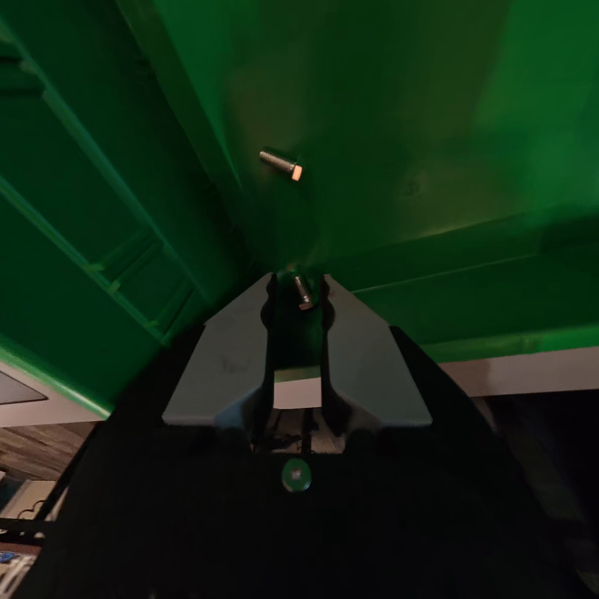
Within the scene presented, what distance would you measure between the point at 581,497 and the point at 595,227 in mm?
330

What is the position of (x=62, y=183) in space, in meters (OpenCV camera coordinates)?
(-0.061, -0.030, 0.065)

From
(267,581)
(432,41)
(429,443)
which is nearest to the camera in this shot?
(267,581)

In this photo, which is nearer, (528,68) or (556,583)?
(556,583)

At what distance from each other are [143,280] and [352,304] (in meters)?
0.078

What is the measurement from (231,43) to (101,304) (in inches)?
4.00

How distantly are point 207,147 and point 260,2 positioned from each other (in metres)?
0.052

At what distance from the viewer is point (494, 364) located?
0.663 ft

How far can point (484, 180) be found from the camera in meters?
0.114

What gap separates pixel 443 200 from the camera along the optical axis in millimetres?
121

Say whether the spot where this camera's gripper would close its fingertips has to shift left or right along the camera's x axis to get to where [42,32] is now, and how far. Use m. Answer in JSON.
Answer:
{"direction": "left", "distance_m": 0.066}

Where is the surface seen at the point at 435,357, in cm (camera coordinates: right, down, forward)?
(6.6, 2.8, 12.3)

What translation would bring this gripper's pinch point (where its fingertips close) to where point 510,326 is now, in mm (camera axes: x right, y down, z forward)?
(96, 27, -39)

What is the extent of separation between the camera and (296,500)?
0.152 ft

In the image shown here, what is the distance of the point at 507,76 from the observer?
91 mm

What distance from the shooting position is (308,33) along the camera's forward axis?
0.290 ft

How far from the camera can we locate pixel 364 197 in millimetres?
123

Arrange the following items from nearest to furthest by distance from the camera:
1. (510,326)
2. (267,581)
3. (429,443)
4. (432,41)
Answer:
(267,581) → (429,443) → (432,41) → (510,326)

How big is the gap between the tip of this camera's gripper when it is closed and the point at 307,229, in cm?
2.9

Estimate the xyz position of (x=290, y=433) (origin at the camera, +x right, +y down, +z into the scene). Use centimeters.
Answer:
(-6.0, 87.8, 164.7)

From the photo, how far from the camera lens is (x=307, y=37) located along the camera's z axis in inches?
3.51

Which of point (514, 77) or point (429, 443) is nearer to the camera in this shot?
point (429, 443)

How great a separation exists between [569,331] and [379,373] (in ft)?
0.305

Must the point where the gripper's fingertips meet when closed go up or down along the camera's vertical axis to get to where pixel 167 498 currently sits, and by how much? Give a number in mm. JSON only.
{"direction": "down", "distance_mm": 51}

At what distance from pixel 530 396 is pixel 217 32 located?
0.478 meters

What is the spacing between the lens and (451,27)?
85mm
